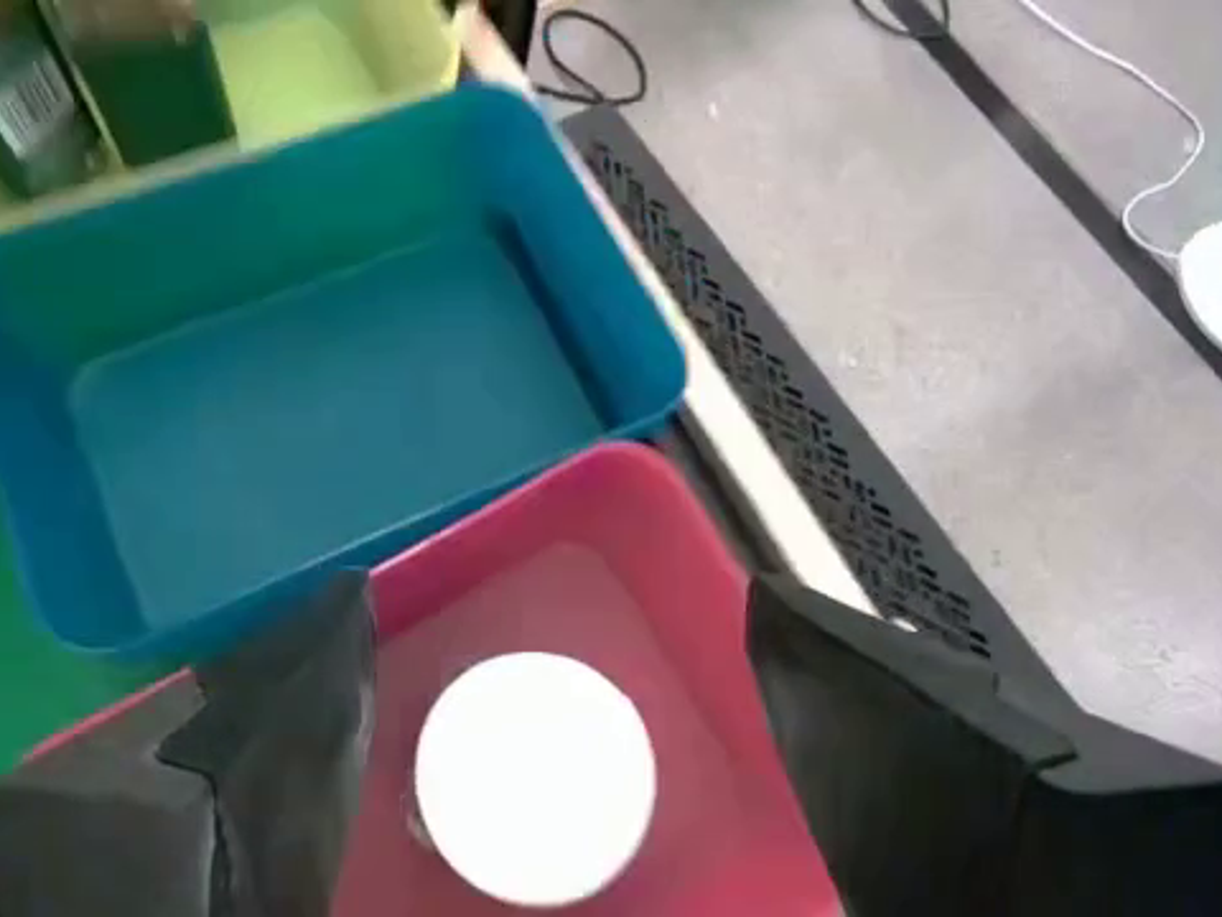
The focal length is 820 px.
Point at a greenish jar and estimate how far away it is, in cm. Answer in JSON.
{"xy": [24, 95], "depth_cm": 26.5}
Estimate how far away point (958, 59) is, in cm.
167.6
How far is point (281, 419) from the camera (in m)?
0.301
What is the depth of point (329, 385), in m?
0.308
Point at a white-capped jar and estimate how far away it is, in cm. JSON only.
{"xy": [533, 770], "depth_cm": 16.3}
